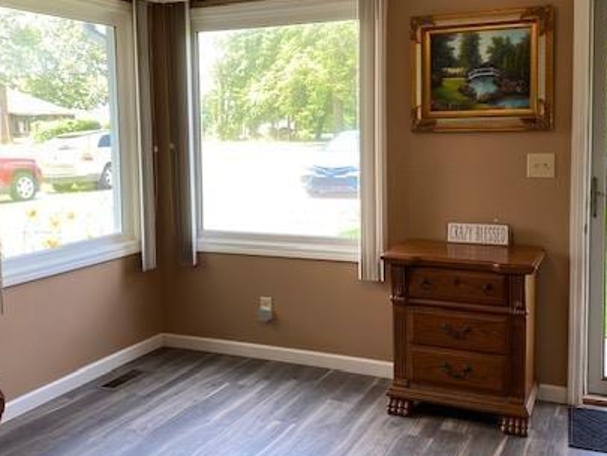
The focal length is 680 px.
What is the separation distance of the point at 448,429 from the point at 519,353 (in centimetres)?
49

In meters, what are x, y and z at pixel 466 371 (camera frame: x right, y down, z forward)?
(0.77, 0.67, 3.27)

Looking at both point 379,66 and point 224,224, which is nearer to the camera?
point 379,66

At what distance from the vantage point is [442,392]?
10.9 ft

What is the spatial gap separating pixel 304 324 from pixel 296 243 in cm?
48

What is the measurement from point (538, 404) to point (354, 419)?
952mm

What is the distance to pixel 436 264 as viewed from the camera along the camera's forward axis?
3.25 m

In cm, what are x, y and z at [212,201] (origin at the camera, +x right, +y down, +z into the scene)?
(-58, -17, 433)

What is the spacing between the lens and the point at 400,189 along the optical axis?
12.3 feet

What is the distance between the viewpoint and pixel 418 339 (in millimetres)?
3359

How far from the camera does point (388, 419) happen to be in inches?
133

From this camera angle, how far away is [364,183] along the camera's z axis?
148 inches

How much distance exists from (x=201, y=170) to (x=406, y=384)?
184cm

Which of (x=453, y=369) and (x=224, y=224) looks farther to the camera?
(x=224, y=224)

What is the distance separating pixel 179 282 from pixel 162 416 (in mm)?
1179

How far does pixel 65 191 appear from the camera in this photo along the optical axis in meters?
3.71

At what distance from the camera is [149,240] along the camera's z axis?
13.7 feet

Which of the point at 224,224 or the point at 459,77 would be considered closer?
the point at 459,77

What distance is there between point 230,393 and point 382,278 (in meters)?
1.04

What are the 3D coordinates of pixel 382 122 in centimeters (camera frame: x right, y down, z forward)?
(43, -57, 366)

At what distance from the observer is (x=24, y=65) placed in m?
3.38
